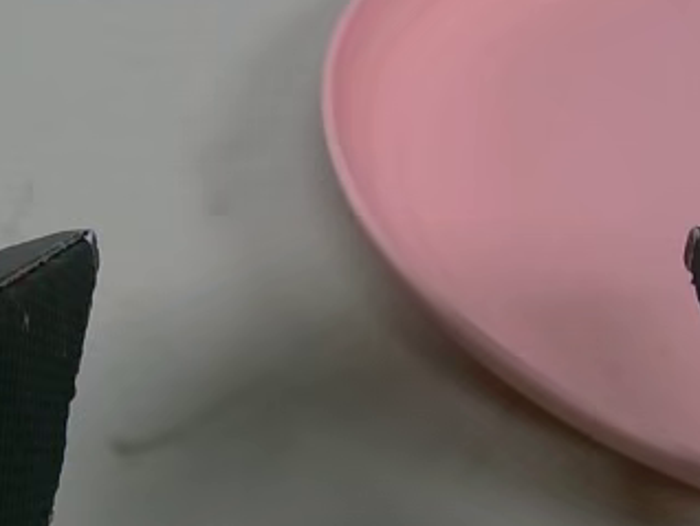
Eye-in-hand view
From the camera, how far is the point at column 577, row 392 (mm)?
around 135 millimeters

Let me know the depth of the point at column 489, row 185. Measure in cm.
around 18.3 centimeters

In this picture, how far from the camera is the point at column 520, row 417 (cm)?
around 14.7 centimeters

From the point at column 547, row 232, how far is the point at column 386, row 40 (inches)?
around 2.7 inches

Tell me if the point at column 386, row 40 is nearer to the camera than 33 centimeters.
yep

